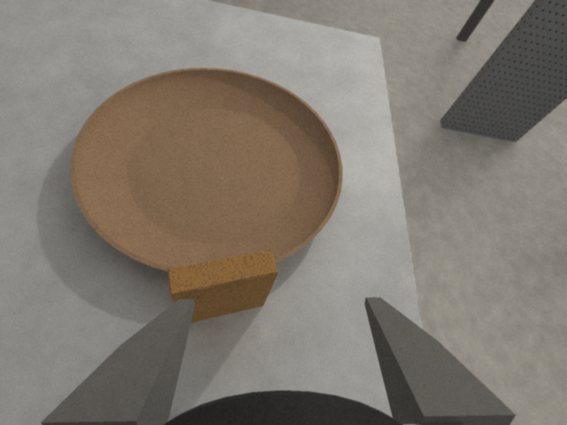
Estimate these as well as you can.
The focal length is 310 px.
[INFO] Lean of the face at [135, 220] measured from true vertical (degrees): 66 degrees
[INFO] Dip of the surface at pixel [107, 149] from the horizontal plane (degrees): 29 degrees
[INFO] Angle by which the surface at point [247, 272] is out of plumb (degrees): 90 degrees
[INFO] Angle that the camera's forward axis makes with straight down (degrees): 32 degrees
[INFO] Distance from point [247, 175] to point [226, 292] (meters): 0.15 metres
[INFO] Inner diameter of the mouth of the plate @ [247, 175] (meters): 0.23 metres
